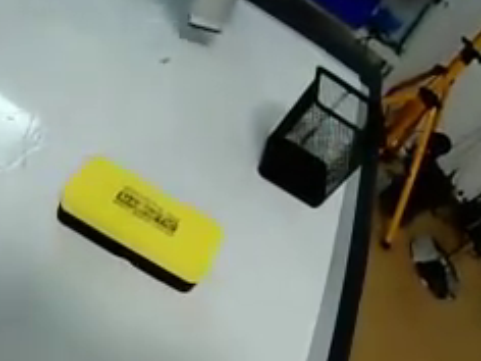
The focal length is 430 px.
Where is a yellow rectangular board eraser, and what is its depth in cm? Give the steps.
Pixel: (170, 239)
Edges: (68, 181), (210, 262)
Apparent size = sqrt((210 - 68)^2 + (262 - 181)^2) = 163 px
Physical size: about 10.8 cm
Depth = focal length * physical size / apparent size = 430 * 10.8 / 163 = 28.5 cm
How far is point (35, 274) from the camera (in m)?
0.254
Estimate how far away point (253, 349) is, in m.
0.295
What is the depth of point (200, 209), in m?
0.344
